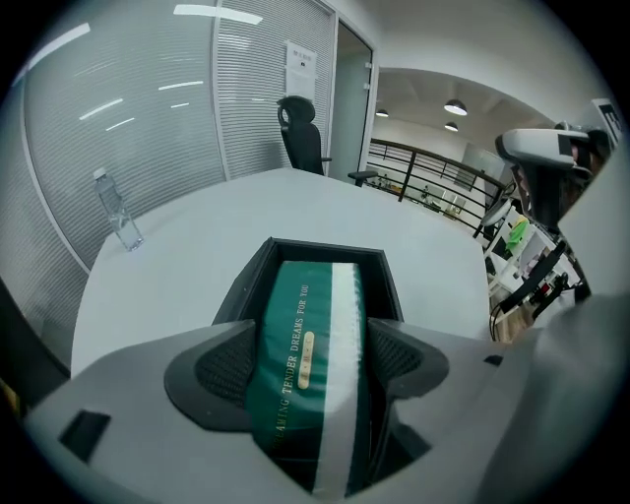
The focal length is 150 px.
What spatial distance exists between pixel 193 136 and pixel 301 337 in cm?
107.4

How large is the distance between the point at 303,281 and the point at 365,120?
2574 millimetres

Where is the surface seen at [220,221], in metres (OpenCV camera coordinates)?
(-0.247, -0.076, 0.349)

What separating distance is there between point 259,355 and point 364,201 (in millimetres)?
500

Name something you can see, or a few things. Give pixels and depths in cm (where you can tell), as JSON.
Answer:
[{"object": "clear water bottle", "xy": [116, 212]}, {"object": "black office chair", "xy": [300, 139], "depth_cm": 73.3}, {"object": "tissue pack", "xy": [296, 346], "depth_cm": 7.4}, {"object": "holder", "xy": [247, 286], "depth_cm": 10.8}]

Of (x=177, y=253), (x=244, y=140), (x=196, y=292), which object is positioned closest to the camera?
(x=196, y=292)

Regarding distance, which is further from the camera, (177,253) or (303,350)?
(177,253)

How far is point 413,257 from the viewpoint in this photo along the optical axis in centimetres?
27.4

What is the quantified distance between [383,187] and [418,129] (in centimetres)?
223.2

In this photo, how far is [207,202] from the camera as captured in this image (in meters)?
0.445

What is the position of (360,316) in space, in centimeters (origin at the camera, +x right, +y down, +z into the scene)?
(2.9, 4.1, 8.5)

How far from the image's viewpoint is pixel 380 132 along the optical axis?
134.07 inches

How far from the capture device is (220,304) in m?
0.185

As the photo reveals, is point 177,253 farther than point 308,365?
Yes

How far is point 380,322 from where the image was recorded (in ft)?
0.252

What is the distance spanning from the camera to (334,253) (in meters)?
0.152

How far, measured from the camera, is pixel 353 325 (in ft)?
0.266

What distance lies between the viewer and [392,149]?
230.1cm
